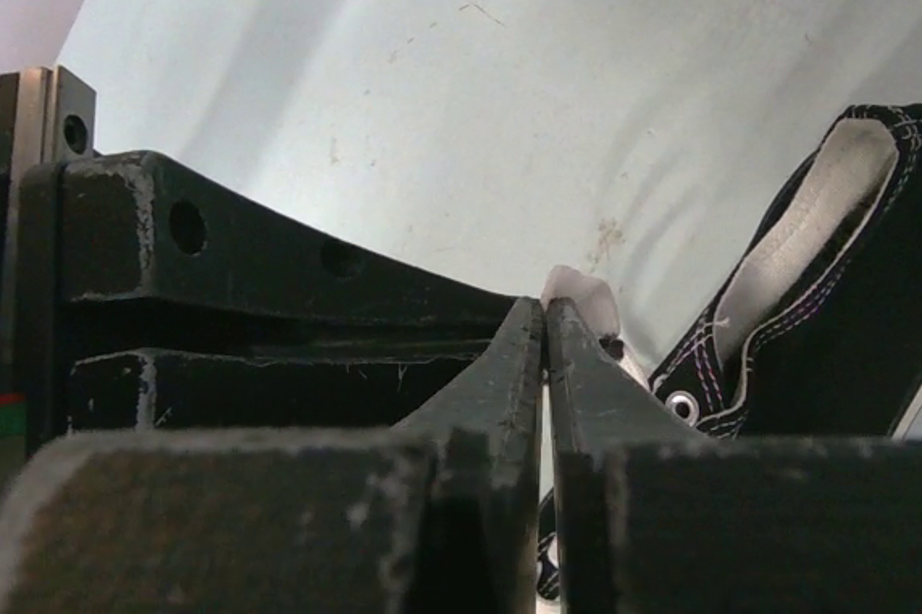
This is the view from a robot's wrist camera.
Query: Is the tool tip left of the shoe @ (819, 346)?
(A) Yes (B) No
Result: (A) Yes
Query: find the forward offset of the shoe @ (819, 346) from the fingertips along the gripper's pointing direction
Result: 13 mm
